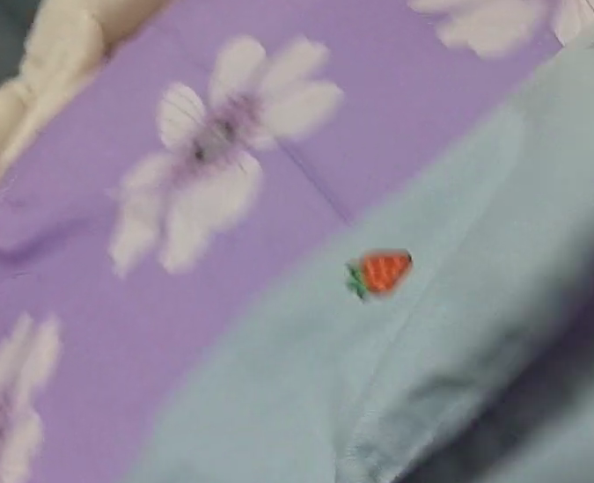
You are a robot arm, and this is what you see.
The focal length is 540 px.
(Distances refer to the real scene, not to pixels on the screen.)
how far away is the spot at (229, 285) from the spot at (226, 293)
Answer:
0.5 cm
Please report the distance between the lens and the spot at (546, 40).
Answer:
28.3 cm
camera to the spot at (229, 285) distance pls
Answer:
30.5 cm
